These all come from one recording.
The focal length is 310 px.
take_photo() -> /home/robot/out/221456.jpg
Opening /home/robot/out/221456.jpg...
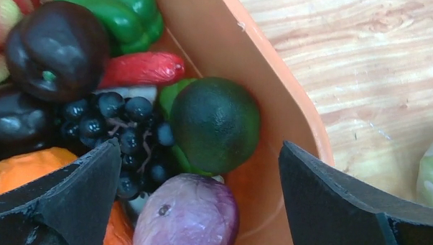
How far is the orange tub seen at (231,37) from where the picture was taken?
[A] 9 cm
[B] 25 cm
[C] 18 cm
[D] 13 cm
C

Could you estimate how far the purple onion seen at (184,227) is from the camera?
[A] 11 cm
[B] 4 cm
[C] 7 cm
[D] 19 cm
D

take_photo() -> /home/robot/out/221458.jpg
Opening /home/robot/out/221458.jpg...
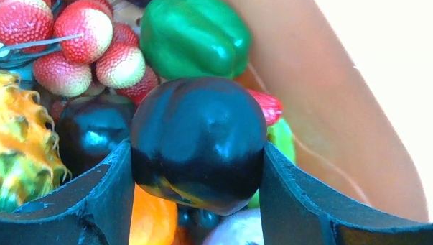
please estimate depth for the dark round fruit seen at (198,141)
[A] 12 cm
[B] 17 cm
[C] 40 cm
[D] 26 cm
A

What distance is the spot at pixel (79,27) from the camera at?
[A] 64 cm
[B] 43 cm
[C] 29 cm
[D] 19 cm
D

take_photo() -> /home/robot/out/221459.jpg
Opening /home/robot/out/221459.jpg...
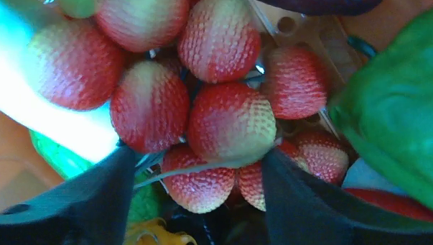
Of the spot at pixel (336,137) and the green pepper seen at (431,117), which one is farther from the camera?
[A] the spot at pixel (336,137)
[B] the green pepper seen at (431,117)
A

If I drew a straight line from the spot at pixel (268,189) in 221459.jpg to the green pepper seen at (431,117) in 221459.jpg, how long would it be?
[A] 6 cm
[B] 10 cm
A

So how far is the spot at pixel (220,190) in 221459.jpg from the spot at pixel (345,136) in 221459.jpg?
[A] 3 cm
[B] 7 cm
B

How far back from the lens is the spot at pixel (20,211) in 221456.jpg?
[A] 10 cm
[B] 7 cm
B

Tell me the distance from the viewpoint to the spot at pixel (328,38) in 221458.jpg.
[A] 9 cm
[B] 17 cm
B

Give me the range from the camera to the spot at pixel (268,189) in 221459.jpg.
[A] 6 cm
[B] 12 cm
B

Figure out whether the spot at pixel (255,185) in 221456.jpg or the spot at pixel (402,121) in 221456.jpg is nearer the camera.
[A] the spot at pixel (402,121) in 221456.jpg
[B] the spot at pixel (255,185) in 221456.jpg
B

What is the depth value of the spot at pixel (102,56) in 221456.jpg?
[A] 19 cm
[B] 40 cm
A

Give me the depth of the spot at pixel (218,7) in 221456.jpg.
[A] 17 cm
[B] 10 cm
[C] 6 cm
A

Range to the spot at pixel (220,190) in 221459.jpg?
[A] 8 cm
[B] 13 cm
B

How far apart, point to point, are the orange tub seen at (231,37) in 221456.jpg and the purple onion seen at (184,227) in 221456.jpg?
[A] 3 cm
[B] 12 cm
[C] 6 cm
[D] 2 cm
B

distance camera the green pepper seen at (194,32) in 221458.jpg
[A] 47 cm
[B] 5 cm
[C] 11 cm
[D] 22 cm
D

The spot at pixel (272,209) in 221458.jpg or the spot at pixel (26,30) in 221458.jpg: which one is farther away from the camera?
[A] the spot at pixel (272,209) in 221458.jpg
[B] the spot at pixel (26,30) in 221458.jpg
B

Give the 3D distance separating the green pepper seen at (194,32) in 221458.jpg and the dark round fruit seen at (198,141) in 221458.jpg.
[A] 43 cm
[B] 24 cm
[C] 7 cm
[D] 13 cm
D

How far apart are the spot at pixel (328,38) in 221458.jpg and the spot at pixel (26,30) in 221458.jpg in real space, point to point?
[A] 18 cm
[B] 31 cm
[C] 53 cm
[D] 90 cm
A

